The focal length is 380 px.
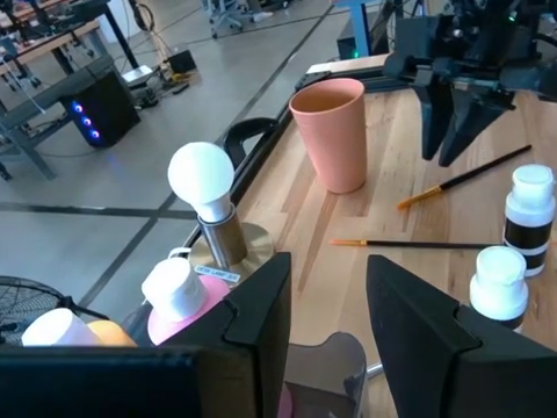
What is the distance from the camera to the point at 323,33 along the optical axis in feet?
13.497

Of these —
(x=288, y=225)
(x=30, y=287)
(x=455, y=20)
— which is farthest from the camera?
(x=30, y=287)

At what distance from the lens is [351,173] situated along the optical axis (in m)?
0.456

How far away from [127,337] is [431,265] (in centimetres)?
27.0

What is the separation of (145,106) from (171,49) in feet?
5.116

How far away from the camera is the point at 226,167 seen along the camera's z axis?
348mm

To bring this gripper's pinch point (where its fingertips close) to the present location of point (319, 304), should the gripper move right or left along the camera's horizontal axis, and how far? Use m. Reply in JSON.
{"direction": "right", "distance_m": 0.024}

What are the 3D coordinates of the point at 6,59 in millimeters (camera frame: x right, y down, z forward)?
(-1916, -1052, 2731)

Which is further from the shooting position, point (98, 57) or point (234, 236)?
point (98, 57)

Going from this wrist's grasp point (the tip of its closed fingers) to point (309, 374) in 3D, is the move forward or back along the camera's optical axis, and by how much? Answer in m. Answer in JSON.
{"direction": "forward", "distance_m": 0.197}

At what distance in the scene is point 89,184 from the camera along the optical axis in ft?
9.299

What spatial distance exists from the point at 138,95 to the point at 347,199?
380.8 centimetres

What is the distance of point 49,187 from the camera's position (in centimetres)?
299.1

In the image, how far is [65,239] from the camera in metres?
2.303

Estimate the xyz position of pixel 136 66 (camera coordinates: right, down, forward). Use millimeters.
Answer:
(-1509, -1515, 4074)

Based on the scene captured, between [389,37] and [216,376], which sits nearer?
[216,376]

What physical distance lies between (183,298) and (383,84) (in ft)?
1.933

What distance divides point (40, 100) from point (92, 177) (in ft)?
2.454

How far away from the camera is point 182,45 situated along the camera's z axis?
5.224 metres

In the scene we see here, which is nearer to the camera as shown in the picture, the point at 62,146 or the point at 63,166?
the point at 63,166

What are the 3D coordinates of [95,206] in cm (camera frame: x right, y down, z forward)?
(-120.1, -1.9, 252.8)

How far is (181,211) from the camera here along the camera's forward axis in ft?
7.096

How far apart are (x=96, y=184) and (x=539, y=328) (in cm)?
296.1

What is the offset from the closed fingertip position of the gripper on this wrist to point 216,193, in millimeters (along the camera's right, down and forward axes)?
(-71, -34, 233)

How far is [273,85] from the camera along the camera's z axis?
332.8 centimetres

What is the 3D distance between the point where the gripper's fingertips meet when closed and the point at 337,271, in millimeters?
282

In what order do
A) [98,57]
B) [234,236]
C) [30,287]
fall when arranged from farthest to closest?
[98,57] → [30,287] → [234,236]
